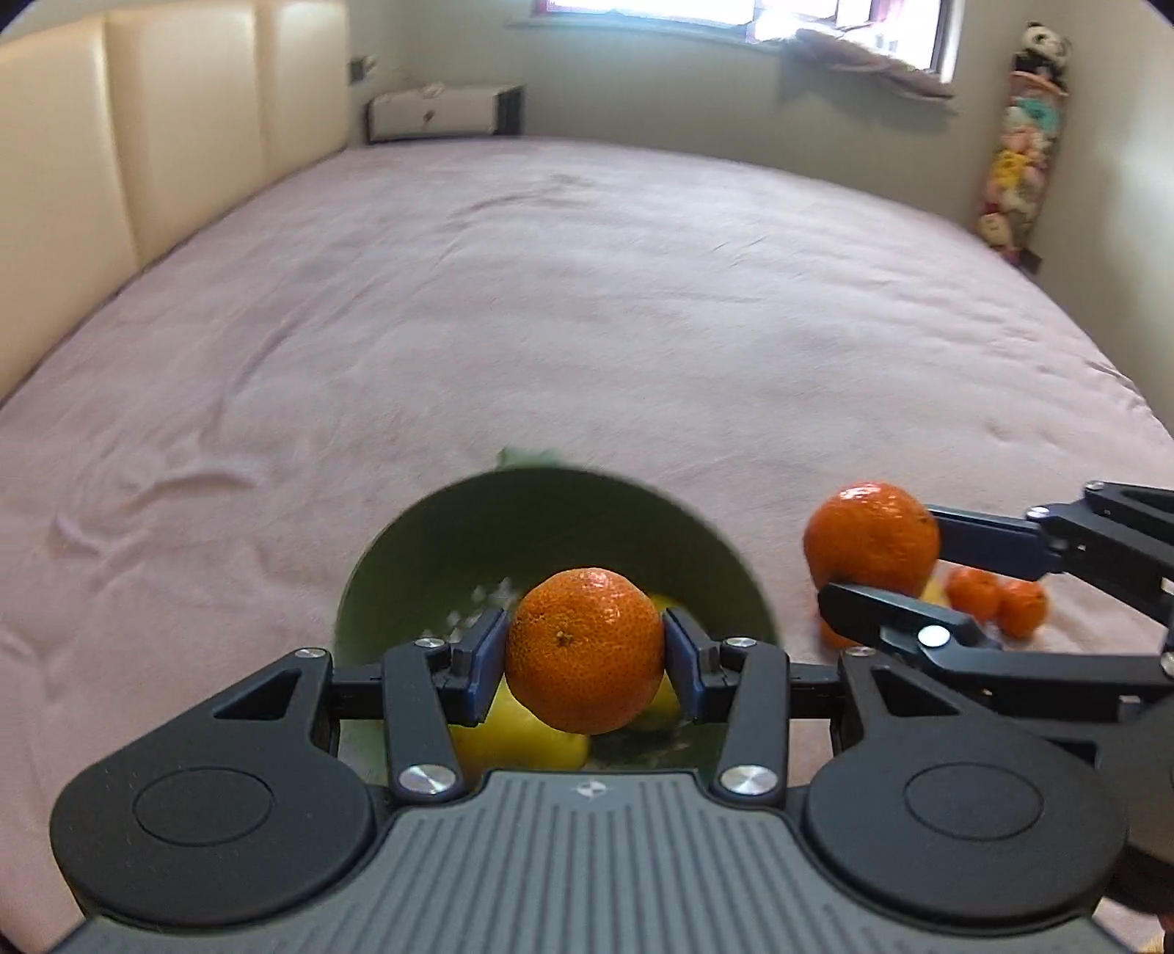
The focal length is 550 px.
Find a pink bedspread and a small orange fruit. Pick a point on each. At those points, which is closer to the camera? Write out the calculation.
Pink bedspread: at (743, 339), depth ≈ 56.0 cm
Small orange fruit: at (585, 647), depth ≈ 13.4 cm
Depths: 13.4 < 56.0
Answer: small orange fruit
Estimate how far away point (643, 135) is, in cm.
184.7
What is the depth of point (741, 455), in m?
0.43
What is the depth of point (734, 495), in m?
0.40
